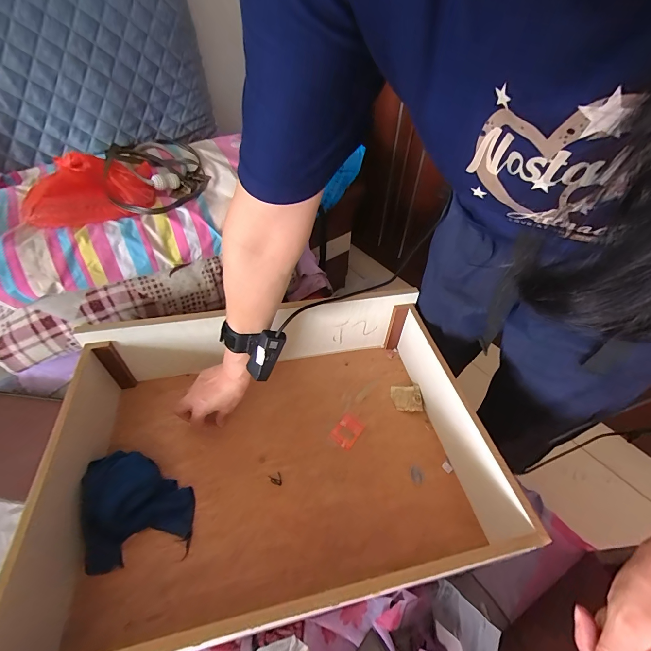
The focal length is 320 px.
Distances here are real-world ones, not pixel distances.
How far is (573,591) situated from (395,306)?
1.604 ft

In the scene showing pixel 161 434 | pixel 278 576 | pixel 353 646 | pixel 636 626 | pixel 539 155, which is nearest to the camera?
pixel 539 155

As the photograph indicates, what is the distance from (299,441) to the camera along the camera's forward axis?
1.803 feet

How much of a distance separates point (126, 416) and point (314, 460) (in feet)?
1.107

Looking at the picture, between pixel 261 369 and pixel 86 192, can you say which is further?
pixel 86 192

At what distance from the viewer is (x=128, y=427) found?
54.8 cm

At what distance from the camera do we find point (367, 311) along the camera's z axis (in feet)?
2.030

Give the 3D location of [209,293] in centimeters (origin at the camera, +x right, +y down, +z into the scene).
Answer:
(-23.8, -6.5, 66.6)

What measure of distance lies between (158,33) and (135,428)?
2.773 feet

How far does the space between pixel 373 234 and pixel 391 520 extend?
112.6cm

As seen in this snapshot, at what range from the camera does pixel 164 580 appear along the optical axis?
1.356 ft

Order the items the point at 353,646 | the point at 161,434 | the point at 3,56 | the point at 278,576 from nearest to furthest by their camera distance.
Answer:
the point at 353,646
the point at 278,576
the point at 161,434
the point at 3,56

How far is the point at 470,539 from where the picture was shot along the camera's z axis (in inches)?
18.17

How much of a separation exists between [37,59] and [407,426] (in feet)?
3.321

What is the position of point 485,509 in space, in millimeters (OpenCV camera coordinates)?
(225, 258, 455)

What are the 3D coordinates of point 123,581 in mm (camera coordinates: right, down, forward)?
(-258, 327, 414)

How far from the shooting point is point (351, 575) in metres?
0.432

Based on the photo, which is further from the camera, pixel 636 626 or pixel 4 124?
pixel 4 124

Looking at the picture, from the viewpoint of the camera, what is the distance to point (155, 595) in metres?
0.404

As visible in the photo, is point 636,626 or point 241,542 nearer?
point 636,626

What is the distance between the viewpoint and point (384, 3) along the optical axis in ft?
0.571

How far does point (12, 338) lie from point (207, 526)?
1.443 ft

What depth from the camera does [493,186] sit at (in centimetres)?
23.3
